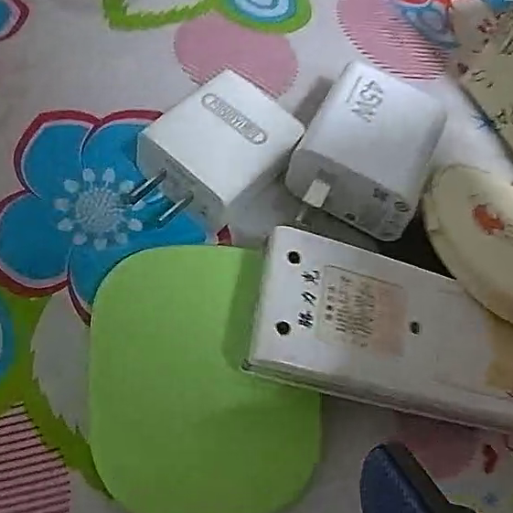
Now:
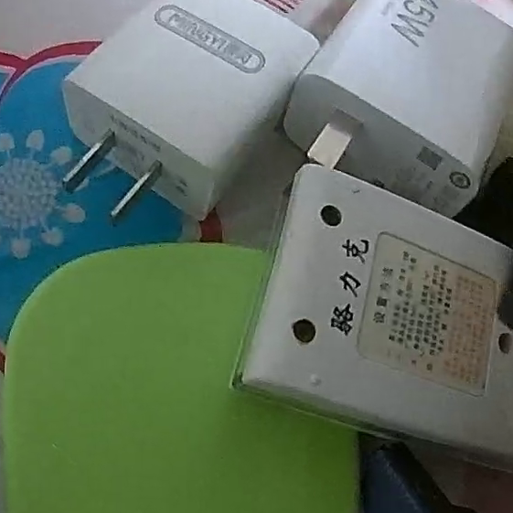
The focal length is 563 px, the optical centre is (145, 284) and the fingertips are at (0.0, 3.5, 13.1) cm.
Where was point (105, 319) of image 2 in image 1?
[156, 289]
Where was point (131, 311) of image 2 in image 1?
[172, 285]
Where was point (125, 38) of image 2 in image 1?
[180, 113]
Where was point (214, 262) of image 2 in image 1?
[228, 259]
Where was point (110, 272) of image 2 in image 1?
[158, 263]
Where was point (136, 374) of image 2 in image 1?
[175, 325]
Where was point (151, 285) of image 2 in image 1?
[186, 270]
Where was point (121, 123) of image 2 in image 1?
[171, 165]
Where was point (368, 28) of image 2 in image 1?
[337, 112]
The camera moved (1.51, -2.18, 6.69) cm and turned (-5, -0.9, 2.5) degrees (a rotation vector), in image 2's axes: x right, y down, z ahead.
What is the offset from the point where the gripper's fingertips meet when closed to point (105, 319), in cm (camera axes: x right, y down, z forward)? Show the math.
Same point in image 1: (156, 289)
Lens distortion: small
Without the rotation = (156, 289) rotated by (5, 0.9, -2.5) degrees = (164, 239)
Parallax in y = 239 − 319 = -80 px
Pixels from centre = 239 − 284 = -45 px
Depth = (focal length × move down − pixels from centre × move ahead) ÷ parallax = (563 × (-2.18) − (-45) × 6.69) ÷ (-80) = (-1227.34 − (-301.05)) ÷ (-80) = -926.29 ÷ (-80) = 11.6 cm
Right of the camera = (x − centre x) × depth ÷ focal length = (105 − 145) × 11.6 ÷ 563 = -0.8 cm
Down from the camera = (y − centre y) × depth ÷ focal length = (319 − 284) × 11.6 ÷ 563 = 0.7 cm
Offset = (right, down, depth) − fingertips = (-0.8, 0.7, 11.6) − (0.0, 3.5, 13.1) = (-0.8, -2.8, -1.5) cm
Between the fingers? no
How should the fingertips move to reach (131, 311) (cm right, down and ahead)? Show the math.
Same point in image 1: (172, 285)
Lens distortion: small
Without the rotation = (172, 285) rotated by (5, 0.9, -2.5) degrees = (180, 234)
Parallax in y = 234 − 311 = -77 px
Pixels from centre = 234 − 284 = -50 px
Depth = (focal length × move down − pixels from centre × move ahead) ÷ parallax = (563 × (-2.18) − (-50) × 6.69) ÷ (-77) = (-1227.34 − (-334.5)) ÷ (-77) = -892.84 ÷ (-77) = 11.6 cm
Right of the camera = (x − centre x) × depth ÷ focal length = (131 − 145) × 11.6 ÷ 563 = -0.3 cm
Down from the camera = (y − centre y) × depth ÷ focal length = (311 − 284) × 11.6 ÷ 563 = 0.6 cm
Offset = (right, down, depth) − fingertips = (-0.3, 0.6, 11.6) − (0.0, 3.5, 13.1) = (-0.3, -2.9, -1.5) cm
Between the fingers? no
